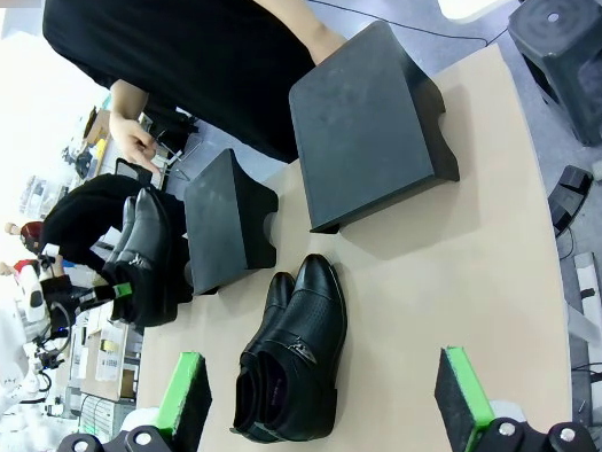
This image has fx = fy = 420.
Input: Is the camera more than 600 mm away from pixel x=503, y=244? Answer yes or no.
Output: No
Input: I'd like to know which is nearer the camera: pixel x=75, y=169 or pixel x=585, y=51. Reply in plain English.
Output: Comparing pixel x=75, y=169 and pixel x=585, y=51, the smaller distance from the camera belongs to pixel x=585, y=51.
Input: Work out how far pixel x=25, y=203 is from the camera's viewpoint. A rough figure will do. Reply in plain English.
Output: Pixel x=25, y=203 is at a depth of 4258 mm.
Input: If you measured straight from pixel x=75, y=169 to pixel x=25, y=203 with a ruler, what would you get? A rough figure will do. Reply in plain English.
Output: The vector from pixel x=75, y=169 to pixel x=25, y=203 has a length of 905 mm.
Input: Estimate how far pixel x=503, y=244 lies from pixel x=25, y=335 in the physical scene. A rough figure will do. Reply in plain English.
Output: Pixel x=25, y=335 and pixel x=503, y=244 sit about 706 mm from each other.
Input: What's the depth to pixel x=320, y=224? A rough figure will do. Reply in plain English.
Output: Pixel x=320, y=224 sits 587 mm from the camera.
